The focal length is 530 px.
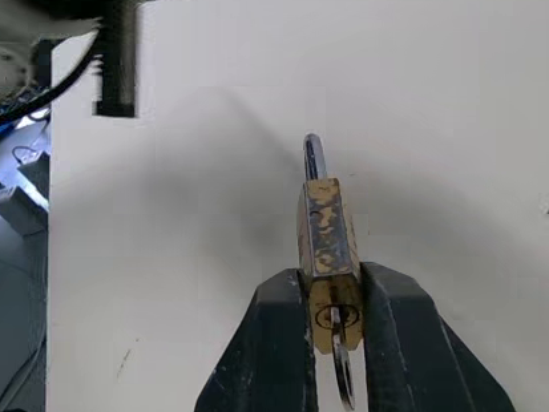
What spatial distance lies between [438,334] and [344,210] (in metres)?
0.03

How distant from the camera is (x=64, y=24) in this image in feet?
0.50

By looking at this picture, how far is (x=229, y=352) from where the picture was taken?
0.07 m

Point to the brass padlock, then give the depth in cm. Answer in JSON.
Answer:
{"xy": [326, 231], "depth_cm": 9.6}

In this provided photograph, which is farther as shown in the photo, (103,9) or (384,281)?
(103,9)

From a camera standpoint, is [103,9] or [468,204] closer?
[103,9]

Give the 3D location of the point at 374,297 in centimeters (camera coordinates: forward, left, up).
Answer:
(8.6, -1.6, -1.5)

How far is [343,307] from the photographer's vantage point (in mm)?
91

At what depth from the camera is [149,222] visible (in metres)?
0.29

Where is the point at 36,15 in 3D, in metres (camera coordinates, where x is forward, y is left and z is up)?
(0.147, 0.066, 0.053)

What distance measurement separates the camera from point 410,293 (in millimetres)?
81

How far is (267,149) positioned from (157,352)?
4.99 inches

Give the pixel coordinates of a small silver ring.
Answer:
(344, 379)

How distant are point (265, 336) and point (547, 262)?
0.14m

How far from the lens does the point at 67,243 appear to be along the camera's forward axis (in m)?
0.31

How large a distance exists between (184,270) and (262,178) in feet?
0.21

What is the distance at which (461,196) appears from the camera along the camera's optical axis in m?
0.21

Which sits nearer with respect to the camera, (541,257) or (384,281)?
(384,281)

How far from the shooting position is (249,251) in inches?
9.57
